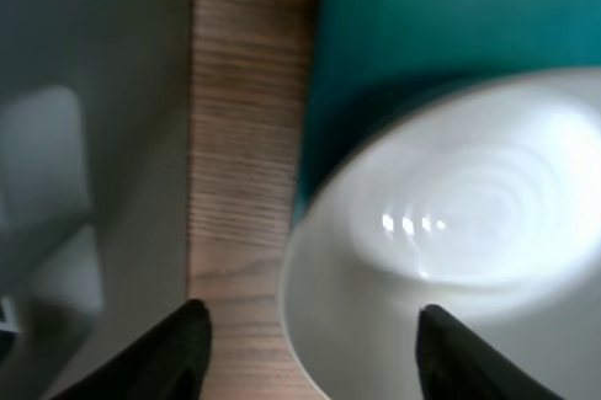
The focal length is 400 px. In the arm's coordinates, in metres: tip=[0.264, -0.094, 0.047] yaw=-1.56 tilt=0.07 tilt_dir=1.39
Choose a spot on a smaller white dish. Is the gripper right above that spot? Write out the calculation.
Smaller white dish: at (512, 213)
Where the gripper would land: (320, 230)
Gap right in the picture ≈ 0.063 m
Gap up in the picture ≈ 0.005 m
Picture right, in the arm's axes = (cos(yaw), sin(yaw)) = (cos(-1.56), sin(-1.56)) = (0.011, -1.000)
Picture up, in the arm's axes = (-sin(yaw), cos(yaw)) = (1.000, 0.011)
Move = gap right × picture right + gap up × picture up = 0.063 × (0.011, -1.000) + 0.005 × (1.000, 0.011) = (0.006, -0.063) m
New position = tip + move = (0.264, -0.094) + (0.006, -0.063) = (0.270, -0.157) m
Length of the move = √(0.006² + (-0.063)²) = 0.063 m
Lined up (within 0.02 m)? 0.063 ≥ 0.02, so no
